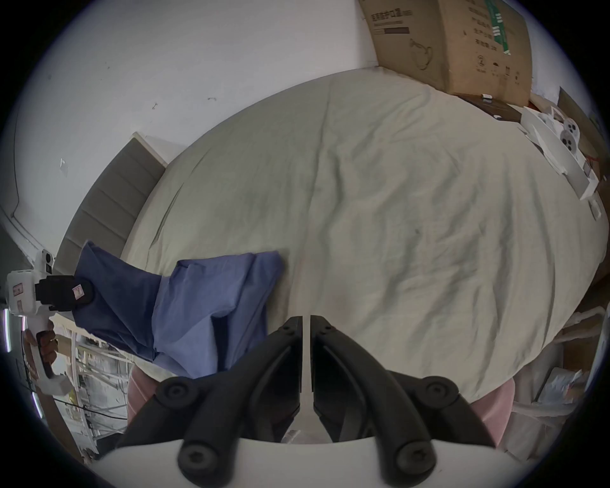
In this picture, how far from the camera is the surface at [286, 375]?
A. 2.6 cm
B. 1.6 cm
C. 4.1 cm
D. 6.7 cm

D

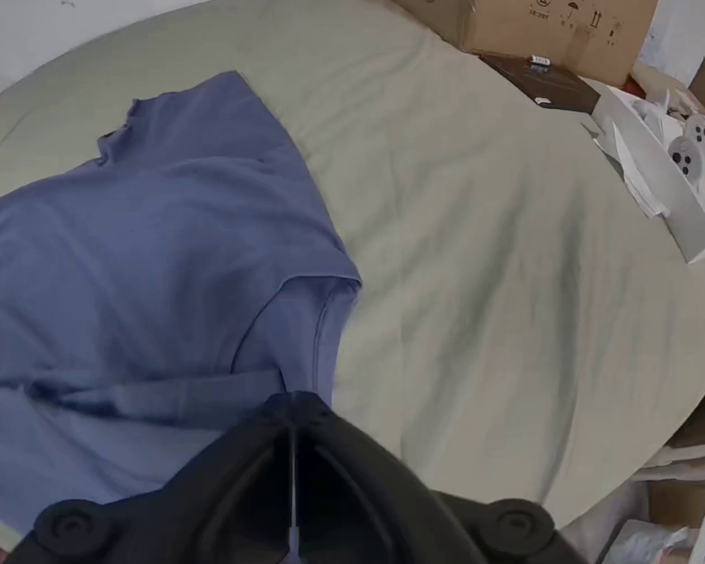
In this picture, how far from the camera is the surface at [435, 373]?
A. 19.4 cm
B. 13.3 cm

A

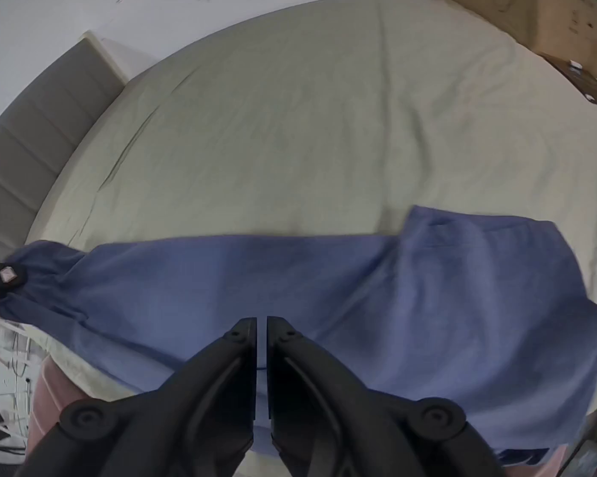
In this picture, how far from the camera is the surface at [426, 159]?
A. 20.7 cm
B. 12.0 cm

A

